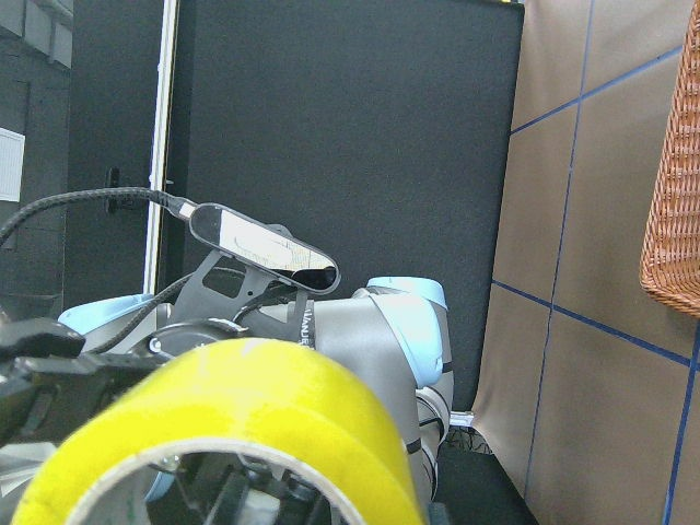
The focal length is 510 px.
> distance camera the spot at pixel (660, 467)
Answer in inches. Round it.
25 in
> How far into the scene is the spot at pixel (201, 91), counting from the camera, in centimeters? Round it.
135 cm
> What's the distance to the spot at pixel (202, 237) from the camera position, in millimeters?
303 mm
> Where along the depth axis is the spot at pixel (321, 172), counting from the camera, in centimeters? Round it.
138 cm
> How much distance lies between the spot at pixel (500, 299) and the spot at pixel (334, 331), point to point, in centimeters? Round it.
101 cm
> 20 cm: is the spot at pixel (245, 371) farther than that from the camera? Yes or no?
no
